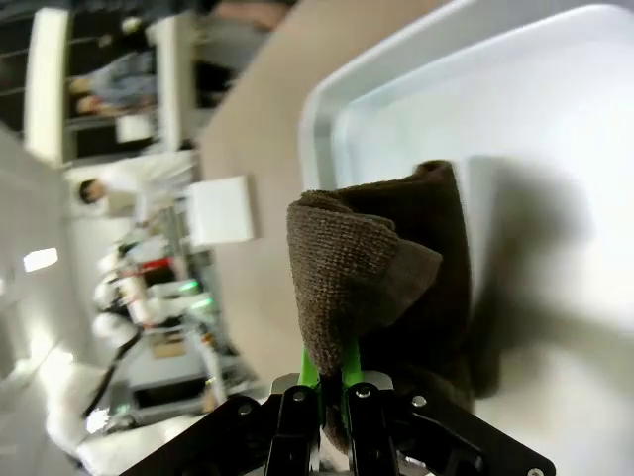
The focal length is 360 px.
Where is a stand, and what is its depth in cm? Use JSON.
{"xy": [220, 210], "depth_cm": 59.1}
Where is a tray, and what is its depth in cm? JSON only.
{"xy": [555, 99], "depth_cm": 13.4}
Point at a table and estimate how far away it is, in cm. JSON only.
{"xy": [259, 139], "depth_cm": 50.7}
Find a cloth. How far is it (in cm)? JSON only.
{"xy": [376, 269], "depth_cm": 12.0}
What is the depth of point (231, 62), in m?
3.24
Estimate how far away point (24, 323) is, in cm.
263.8
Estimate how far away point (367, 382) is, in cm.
11.5
